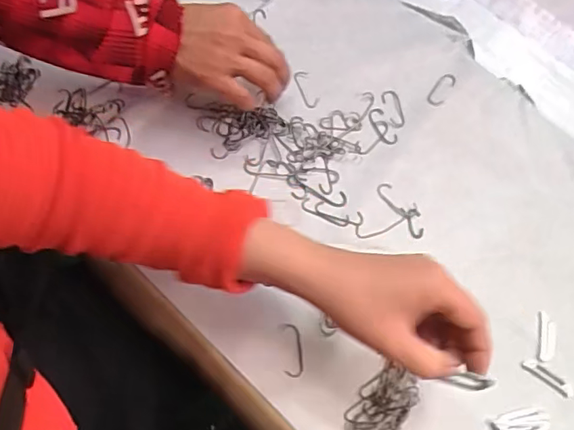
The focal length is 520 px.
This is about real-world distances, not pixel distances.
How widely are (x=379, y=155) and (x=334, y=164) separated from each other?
1.74 inches

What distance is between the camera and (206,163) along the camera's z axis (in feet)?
1.601

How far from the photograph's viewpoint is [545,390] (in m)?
0.422

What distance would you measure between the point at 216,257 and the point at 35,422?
0.571 feet

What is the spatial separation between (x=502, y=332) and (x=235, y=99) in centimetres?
29.9

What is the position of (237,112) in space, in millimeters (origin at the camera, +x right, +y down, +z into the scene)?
(-46, -97, 494)

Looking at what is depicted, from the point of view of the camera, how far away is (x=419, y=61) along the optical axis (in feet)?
1.743

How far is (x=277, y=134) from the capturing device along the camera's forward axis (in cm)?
49.8

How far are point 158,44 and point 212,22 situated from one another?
47 mm

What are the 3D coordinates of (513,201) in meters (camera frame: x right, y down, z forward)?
(0.207, -0.013, 0.477)

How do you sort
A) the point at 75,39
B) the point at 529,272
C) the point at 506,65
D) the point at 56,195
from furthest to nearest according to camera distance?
1. the point at 506,65
2. the point at 529,272
3. the point at 75,39
4. the point at 56,195

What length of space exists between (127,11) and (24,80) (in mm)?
161

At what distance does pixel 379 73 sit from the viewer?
527 millimetres

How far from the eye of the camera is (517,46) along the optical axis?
21.44 inches

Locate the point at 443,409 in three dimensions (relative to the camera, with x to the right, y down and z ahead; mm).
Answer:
(124, 154, 415)

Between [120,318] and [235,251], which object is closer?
[235,251]

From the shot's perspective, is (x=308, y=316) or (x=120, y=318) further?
(x=120, y=318)

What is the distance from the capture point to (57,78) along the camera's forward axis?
1.718ft

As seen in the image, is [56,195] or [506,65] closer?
[56,195]

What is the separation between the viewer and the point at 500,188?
48.1 centimetres

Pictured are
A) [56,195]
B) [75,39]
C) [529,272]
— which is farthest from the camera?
[529,272]

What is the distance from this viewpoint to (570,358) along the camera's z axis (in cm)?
43.2

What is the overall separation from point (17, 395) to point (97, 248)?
0.119 m
